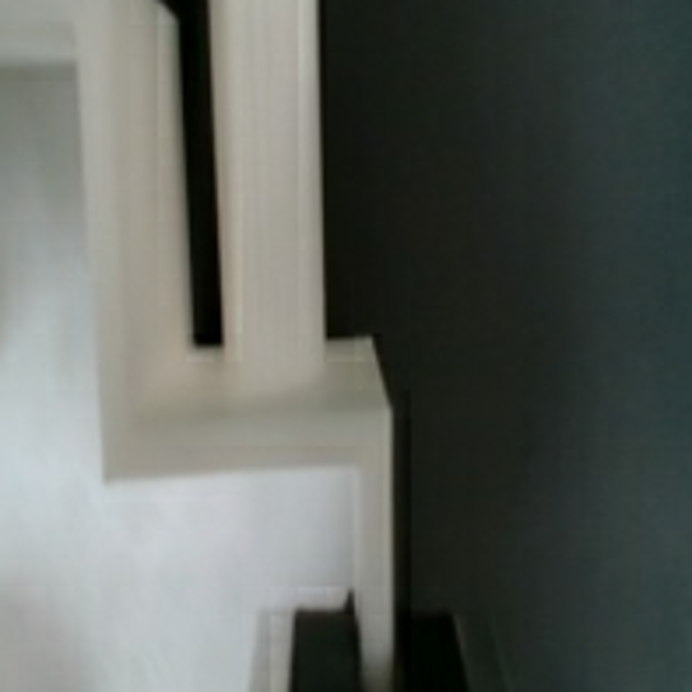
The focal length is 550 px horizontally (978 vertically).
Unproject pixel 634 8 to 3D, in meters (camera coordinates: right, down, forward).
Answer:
(0.050, -0.033, 0.099)

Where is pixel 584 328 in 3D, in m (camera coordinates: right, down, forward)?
(0.044, -0.002, 0.104)

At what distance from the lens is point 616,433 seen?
107mm

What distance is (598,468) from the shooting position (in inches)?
4.22

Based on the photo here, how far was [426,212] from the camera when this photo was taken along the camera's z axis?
3.93 inches

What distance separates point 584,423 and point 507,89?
3.8 centimetres

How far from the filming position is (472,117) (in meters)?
0.099

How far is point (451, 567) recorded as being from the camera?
0.351ft

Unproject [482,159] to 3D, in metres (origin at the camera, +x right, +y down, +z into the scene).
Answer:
(0.024, -0.019, 0.100)

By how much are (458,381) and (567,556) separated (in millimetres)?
30

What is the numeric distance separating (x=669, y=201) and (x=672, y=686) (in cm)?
5.5

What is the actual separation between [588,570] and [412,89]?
0.062m

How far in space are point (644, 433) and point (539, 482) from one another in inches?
0.81

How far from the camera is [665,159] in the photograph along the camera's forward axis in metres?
0.102

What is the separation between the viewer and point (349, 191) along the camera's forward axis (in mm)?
98

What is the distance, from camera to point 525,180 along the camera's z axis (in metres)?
0.101

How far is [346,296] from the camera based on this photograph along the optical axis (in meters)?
0.100

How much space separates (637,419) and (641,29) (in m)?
0.040
